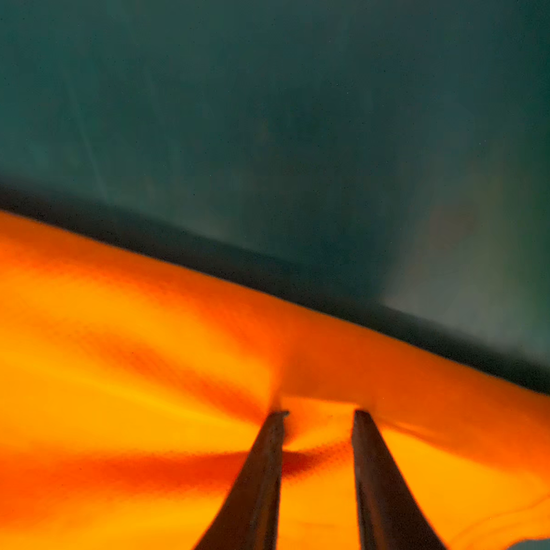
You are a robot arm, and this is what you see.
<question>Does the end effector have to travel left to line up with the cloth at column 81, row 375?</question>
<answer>yes</answer>
